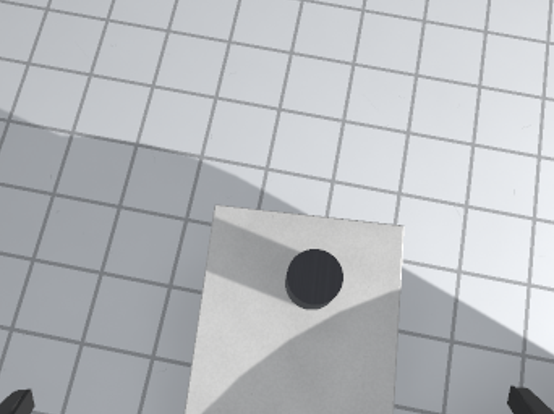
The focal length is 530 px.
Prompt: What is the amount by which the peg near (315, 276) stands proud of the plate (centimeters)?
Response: 1.3

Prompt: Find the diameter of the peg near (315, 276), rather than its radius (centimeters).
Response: 1.6

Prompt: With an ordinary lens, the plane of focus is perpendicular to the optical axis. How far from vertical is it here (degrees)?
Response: 73

